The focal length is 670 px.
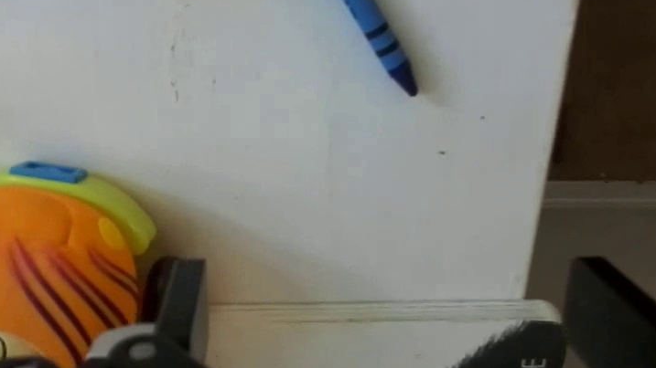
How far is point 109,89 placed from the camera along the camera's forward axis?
21.7 cm

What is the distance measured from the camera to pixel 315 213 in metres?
0.243

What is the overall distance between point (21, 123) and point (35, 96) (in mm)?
12

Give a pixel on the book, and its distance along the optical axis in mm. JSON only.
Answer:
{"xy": [351, 363], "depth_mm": 266}

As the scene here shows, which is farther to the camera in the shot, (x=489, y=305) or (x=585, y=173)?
(x=585, y=173)

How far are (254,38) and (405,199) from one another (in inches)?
3.08

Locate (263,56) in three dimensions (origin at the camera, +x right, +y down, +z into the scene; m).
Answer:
(-0.021, -0.041, 0.215)

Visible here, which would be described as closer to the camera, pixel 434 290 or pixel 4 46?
pixel 4 46

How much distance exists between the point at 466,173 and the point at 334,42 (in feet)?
0.217

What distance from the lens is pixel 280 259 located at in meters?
0.250

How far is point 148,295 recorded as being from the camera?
0.239m

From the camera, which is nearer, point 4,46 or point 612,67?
point 4,46

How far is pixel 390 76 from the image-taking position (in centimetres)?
21.5

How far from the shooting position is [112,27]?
20.8cm

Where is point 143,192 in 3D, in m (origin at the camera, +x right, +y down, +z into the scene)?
(-0.066, 0.003, 0.235)

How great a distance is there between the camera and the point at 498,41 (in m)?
0.217

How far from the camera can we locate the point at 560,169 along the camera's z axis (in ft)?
4.724

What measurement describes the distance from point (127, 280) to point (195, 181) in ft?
0.144
